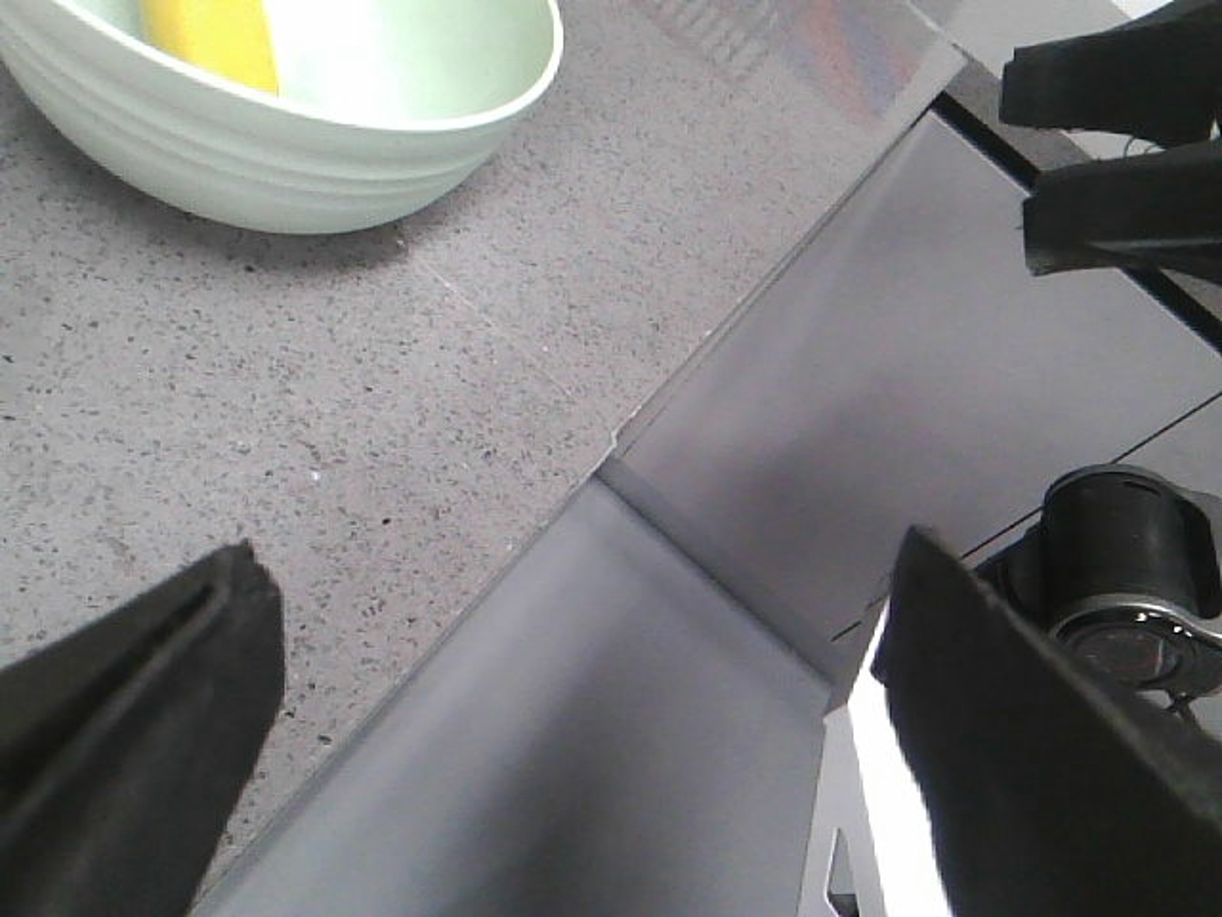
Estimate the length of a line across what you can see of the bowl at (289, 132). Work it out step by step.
True size ~ 13.9 cm
Opposite edges: (46, 117), (516, 117)
Apparent size = 516 - 46 = 470 px
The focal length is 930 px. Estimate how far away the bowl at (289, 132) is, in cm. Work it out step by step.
Distance = focal length * true size / apparent size = 930 * 13.9 / 470 = 27.5 cm
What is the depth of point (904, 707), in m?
0.102
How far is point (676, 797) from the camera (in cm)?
122.1
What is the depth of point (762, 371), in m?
1.171
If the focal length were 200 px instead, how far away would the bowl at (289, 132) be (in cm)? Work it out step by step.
Distance = focal length * true size / apparent size = 200 * 13.9 / 470 = 5.9 cm
